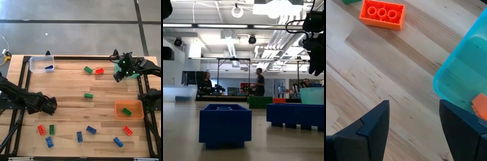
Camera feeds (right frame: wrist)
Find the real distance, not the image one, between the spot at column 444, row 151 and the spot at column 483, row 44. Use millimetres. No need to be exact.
approximately 172 mm
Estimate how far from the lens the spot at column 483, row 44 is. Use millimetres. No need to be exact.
approximately 226 mm
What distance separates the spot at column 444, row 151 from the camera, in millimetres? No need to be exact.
approximately 214 mm
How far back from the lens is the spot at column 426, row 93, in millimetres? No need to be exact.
approximately 224 mm
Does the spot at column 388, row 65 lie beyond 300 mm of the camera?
no
